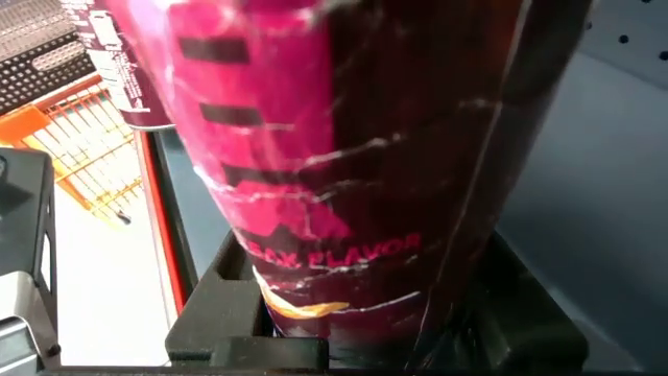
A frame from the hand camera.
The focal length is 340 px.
Which of these two is further from the camera: point (x=29, y=179), point (x=633, y=247)?
point (x=29, y=179)
For point (x=634, y=234) and point (x=54, y=123), which is farther from the camera?
point (x=54, y=123)
Find the distance between point (x=586, y=46) and point (x=633, y=247). Report lengths in m.
0.152
Compute the depth of point (x=612, y=77) in camera coordinates. Report lengths in m.
0.221
What is the Euclidean distance between point (x=574, y=215) and point (x=54, y=123)? Report lengths in m.
0.734
Give the depth of point (x=574, y=215) relative to the camera. Report lengths in m.
0.171
distance camera point (x=586, y=46)
Report lengths in m.
0.235
How far are point (x=29, y=179) and point (x=612, y=77) from each other? Report lengths in m.
0.588
